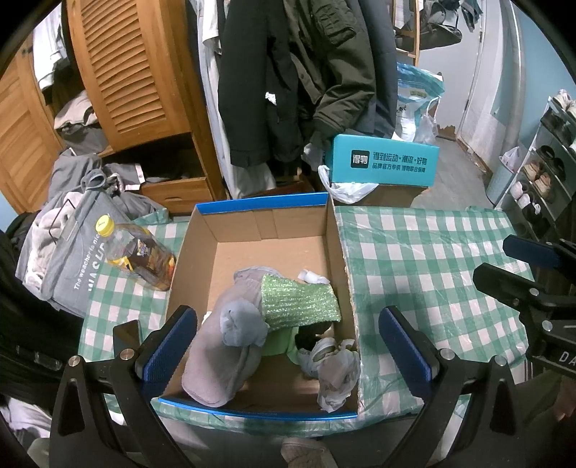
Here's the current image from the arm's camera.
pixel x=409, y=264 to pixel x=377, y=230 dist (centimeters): 9.7
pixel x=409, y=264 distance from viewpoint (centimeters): 38.7
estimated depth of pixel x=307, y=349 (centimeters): 28.7
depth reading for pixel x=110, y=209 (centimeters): 47.3
